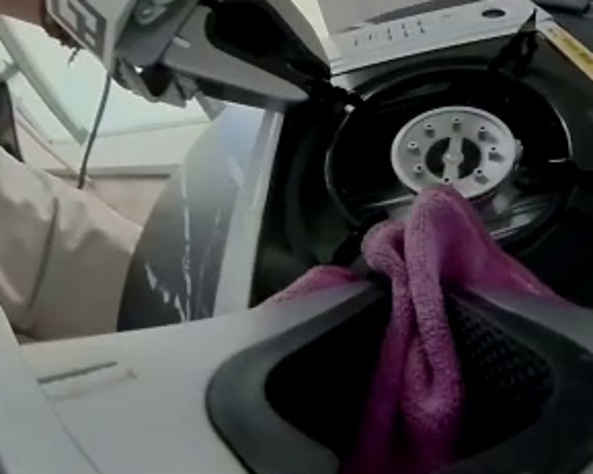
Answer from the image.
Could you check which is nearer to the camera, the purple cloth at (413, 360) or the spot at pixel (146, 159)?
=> The purple cloth at (413, 360)
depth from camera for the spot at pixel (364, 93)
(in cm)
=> Approximately 20cm
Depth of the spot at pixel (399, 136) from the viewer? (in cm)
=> Approximately 16cm
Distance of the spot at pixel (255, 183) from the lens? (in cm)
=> Approximately 20cm
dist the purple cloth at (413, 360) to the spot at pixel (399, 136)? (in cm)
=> Approximately 12cm
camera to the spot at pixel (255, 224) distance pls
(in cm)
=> Approximately 18cm
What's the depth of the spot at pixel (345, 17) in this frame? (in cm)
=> Approximately 70cm
